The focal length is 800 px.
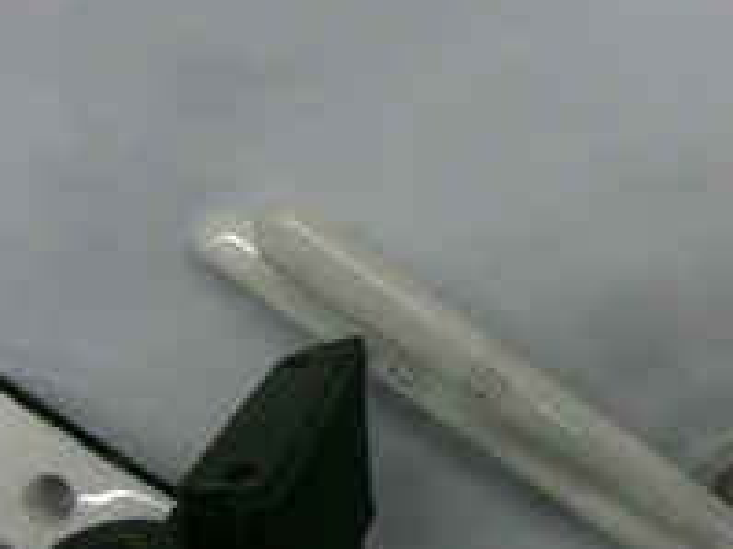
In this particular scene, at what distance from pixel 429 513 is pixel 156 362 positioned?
42 mm

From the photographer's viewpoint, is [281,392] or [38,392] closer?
[281,392]

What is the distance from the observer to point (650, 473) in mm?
109

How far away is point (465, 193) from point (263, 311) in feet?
0.104

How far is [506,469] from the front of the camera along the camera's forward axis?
0.110m

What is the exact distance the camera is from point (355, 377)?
0.284 feet

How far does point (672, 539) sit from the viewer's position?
10.9cm

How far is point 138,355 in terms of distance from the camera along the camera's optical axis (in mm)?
111

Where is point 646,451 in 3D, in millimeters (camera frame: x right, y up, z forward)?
(40, -25, 109)

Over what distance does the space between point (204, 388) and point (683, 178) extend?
2.85 inches

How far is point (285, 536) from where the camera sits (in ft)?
0.205

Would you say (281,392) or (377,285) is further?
(377,285)

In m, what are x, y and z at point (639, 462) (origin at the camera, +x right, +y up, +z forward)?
(0.039, -0.027, 0.109)

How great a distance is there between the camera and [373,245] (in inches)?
4.37

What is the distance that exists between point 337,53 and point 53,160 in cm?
3.9

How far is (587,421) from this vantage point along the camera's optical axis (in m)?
0.109

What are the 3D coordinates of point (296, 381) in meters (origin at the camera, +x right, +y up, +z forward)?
(-0.007, -0.011, 0.082)

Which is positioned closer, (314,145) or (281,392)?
(281,392)

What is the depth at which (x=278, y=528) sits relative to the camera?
62 millimetres

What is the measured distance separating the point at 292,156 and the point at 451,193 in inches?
0.85

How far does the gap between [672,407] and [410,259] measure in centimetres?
4.3
